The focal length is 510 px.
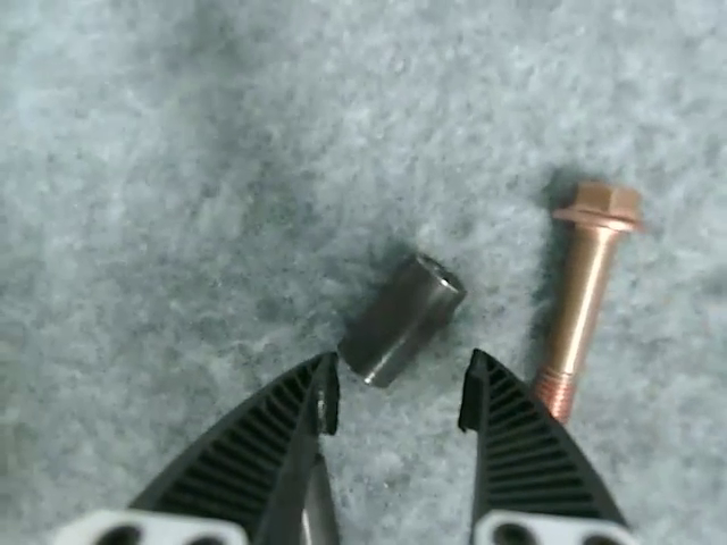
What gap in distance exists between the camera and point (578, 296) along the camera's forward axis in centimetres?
12.2

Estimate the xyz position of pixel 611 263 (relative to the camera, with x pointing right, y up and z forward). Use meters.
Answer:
(0.056, 0.002, 0.121)

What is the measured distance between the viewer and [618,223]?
0.11m

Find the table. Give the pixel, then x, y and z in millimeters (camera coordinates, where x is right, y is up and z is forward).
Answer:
(170,170), at (-66, 33, 165)

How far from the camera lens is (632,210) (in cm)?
11.6

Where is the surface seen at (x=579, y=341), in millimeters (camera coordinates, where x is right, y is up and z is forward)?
(49, -16, 124)

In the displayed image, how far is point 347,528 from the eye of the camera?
15.2cm

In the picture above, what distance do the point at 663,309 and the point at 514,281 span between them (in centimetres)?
3.6

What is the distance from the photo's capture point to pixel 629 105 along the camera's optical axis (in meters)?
0.13

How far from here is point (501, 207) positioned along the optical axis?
136mm

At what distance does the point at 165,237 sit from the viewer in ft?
0.55

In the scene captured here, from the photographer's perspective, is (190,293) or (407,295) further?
(190,293)

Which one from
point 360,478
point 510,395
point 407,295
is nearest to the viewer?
point 510,395

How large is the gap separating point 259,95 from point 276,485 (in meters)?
0.12

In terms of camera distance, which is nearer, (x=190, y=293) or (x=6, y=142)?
(x=190, y=293)

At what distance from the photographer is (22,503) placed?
19.0 centimetres

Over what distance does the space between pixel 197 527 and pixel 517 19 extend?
13.4 cm

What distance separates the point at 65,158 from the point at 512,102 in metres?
0.15
